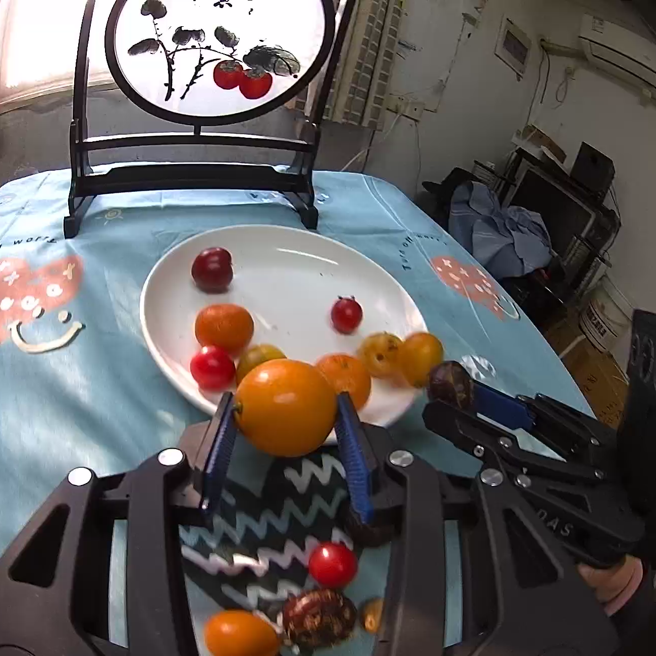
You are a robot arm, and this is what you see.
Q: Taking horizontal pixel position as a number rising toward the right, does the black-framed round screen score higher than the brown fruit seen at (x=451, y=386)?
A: no
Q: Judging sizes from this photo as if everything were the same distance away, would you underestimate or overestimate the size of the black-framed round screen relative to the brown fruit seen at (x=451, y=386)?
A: underestimate
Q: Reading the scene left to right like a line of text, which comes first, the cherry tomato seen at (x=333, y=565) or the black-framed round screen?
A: the black-framed round screen
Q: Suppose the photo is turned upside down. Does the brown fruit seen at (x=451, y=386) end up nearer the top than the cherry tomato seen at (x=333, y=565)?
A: no
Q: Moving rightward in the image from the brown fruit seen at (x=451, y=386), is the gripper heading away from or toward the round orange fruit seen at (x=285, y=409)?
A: away from
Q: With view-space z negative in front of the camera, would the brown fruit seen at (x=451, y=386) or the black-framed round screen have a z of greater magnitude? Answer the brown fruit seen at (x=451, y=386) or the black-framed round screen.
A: the black-framed round screen
